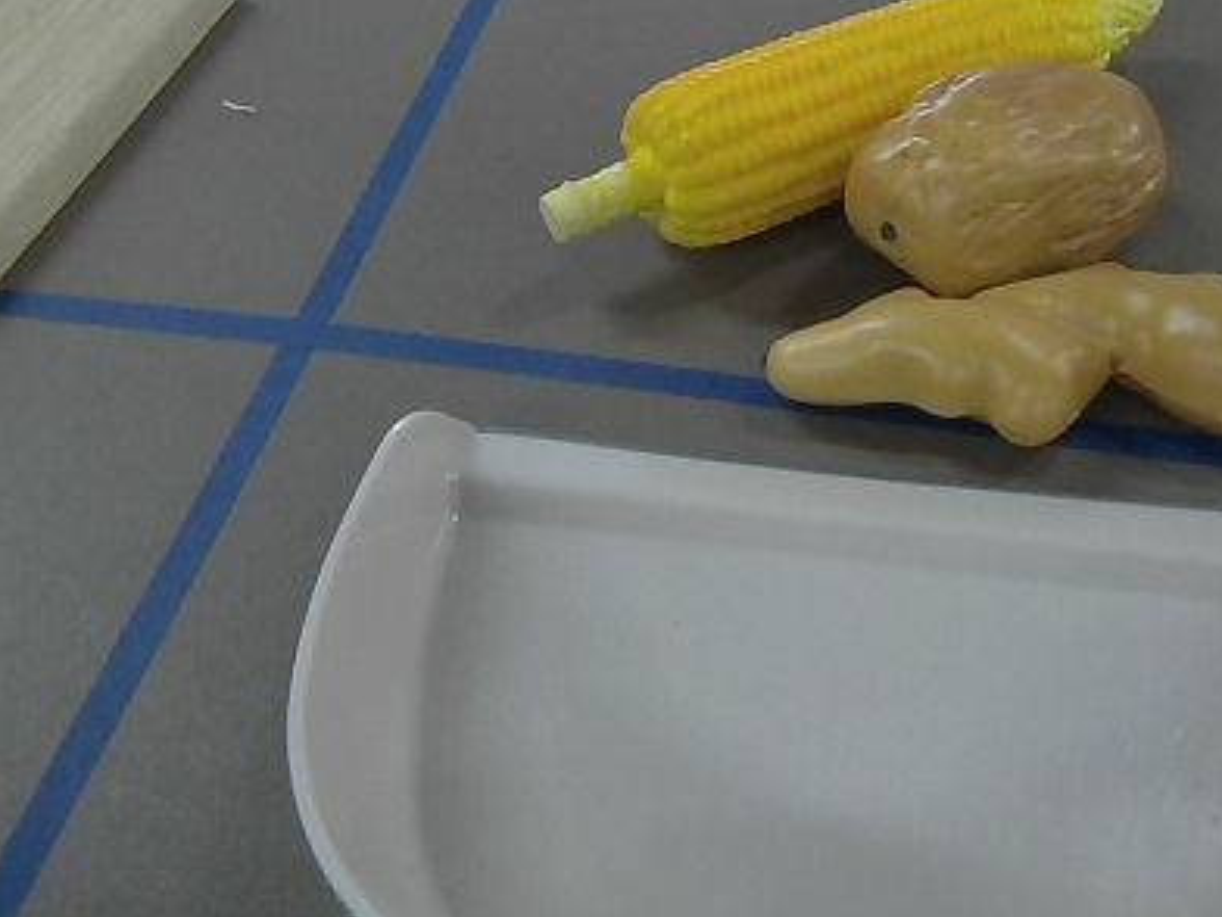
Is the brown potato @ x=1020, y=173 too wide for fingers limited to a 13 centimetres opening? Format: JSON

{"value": false}

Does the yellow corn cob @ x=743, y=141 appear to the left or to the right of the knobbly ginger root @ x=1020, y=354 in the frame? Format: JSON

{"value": "left"}

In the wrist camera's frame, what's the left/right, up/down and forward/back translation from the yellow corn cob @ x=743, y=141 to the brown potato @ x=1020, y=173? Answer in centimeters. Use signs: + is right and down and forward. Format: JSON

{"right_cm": 7.0, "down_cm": 1.1, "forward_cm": -2.1}

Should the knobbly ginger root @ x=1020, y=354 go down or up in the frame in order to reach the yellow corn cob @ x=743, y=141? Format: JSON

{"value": "up"}

